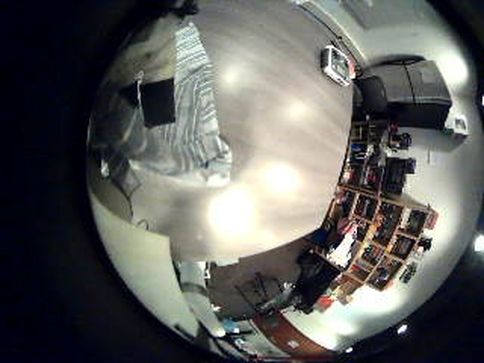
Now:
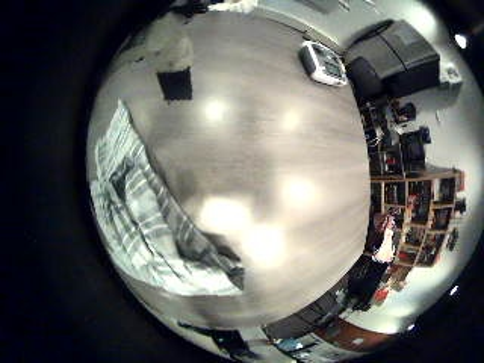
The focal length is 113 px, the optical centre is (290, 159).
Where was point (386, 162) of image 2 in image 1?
[367, 177]
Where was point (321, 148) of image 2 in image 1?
[311, 114]
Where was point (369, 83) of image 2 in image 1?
[376, 102]
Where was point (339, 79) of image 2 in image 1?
[343, 79]
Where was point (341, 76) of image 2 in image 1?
[346, 78]
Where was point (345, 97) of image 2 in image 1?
[344, 95]
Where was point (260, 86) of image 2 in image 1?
[287, 61]
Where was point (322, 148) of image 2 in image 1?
[312, 115]
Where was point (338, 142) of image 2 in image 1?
[324, 118]
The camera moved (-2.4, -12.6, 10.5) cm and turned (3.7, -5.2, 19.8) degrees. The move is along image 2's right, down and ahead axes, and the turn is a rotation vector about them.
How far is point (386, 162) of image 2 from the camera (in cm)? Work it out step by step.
Same point in image 1: (367, 177)
Lens distortion: too large to triangulate
Depth by eye ≈ 135.1 cm
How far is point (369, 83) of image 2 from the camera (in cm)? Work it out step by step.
Same point in image 1: (376, 102)
Lens distortion: too large to triangulate
Depth by eye ≈ 88.4 cm
